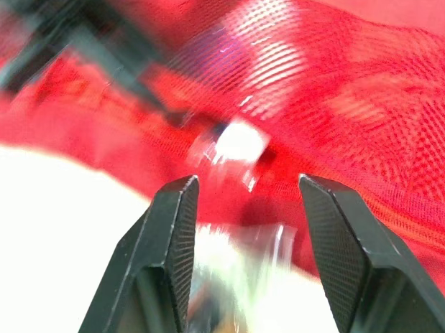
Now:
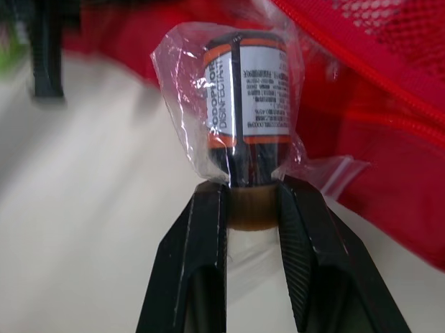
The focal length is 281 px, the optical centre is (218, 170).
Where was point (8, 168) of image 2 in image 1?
out of view
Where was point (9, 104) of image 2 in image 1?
out of view
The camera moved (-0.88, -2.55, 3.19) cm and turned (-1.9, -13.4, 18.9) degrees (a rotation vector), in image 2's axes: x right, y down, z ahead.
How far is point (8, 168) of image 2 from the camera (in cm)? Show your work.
In image 1: out of view, so can't triangulate
Depth by eye ≈ 21.8 cm
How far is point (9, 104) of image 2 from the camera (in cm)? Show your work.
In image 1: out of view, so can't triangulate
Depth by eye ≈ 23.9 cm
